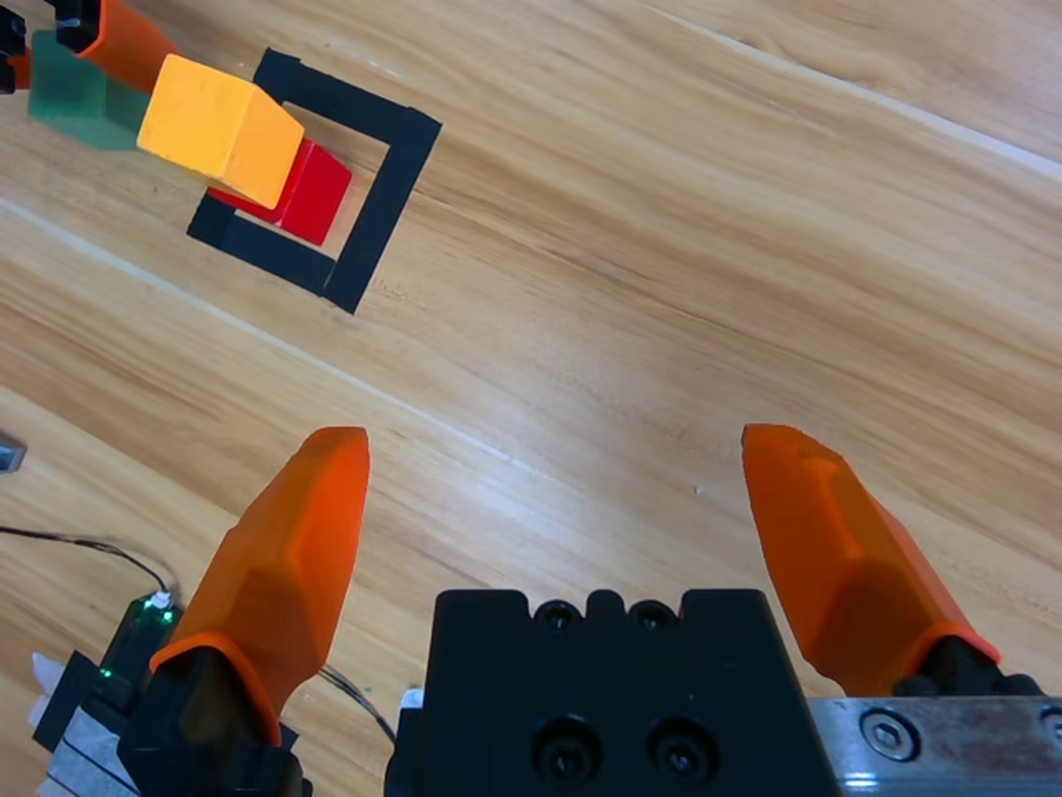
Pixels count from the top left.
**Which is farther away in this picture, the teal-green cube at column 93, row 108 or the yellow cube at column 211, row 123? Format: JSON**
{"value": "teal-green cube"}

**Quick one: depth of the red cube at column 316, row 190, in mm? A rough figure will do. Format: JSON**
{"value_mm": 297}

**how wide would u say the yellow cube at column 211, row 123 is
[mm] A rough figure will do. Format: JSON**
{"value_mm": 38}

